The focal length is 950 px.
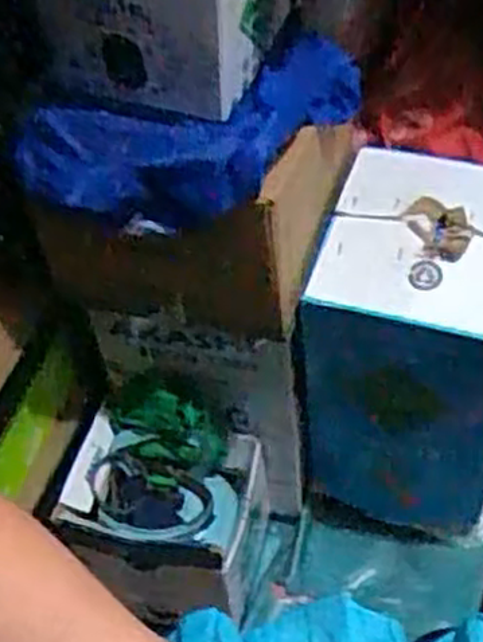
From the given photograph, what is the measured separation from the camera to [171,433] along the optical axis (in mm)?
1180

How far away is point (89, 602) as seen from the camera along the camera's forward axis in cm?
34.3

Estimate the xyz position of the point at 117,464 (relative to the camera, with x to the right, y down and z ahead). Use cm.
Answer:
(-15.6, 18.1, 119.1)

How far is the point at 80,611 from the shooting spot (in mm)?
336

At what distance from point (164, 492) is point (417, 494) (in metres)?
0.340

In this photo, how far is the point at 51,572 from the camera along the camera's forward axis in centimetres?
36.0

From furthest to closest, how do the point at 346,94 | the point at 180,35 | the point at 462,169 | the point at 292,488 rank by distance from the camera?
the point at 292,488 → the point at 462,169 → the point at 346,94 → the point at 180,35

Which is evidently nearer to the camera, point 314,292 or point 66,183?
point 66,183

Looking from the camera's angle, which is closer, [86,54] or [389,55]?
[86,54]

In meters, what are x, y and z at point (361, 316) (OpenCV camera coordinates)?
(0.130, -0.005, 1.028)

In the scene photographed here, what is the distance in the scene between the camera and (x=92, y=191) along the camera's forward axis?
907 mm

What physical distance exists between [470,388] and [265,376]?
24.5cm

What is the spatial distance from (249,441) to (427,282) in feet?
1.095

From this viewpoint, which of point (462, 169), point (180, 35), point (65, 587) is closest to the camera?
point (65, 587)

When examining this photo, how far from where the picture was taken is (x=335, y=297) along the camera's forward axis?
1.024 meters

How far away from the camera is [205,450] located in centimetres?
121.0

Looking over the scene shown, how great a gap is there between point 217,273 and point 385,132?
0.301 metres

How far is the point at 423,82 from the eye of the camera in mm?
1163

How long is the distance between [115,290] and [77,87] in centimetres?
25.1

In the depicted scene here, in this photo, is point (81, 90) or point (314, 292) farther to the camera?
point (314, 292)

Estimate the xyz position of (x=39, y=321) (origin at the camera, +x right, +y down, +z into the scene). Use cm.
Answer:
(-23.5, 0.2, 112.3)

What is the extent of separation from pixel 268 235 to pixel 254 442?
0.355 m

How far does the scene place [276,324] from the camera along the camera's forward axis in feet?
3.382
